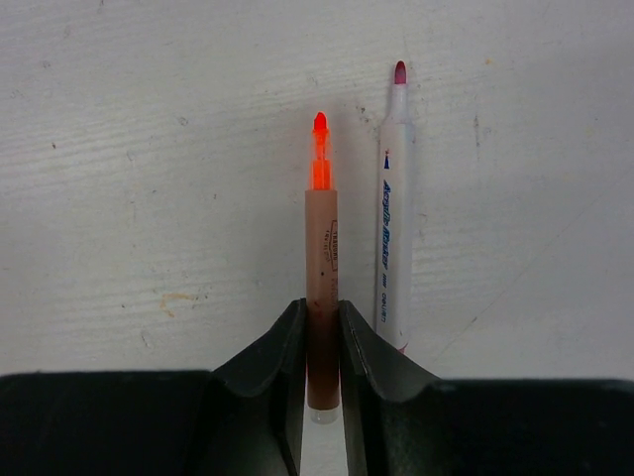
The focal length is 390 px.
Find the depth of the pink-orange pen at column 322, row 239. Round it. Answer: 13 cm.
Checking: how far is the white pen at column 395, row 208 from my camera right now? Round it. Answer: 14 cm.
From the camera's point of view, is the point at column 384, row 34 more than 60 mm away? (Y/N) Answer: Y.
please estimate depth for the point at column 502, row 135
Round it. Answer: 14 cm.
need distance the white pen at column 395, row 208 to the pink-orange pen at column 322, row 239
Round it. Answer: 3 cm.
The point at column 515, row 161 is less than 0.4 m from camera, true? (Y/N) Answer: Y.
